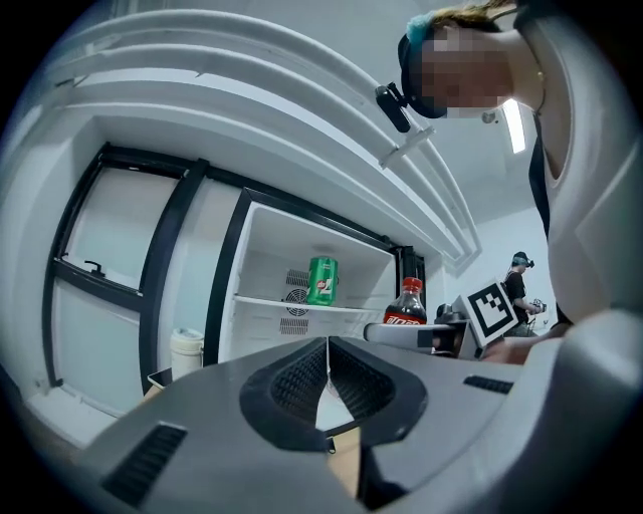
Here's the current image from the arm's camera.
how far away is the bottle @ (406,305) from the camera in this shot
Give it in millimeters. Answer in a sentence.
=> I'd estimate 185 mm.
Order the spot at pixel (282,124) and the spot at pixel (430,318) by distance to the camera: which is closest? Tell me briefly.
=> Should be the spot at pixel (282,124).
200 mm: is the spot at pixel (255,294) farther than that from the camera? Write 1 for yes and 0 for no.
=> 1
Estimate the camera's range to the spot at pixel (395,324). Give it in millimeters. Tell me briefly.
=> About 153 mm.
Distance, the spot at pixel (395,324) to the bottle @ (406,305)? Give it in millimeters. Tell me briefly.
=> roughly 46 mm
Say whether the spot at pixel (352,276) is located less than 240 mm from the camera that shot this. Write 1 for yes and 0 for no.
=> 0
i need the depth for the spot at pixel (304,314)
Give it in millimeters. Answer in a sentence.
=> It's 451 mm away.
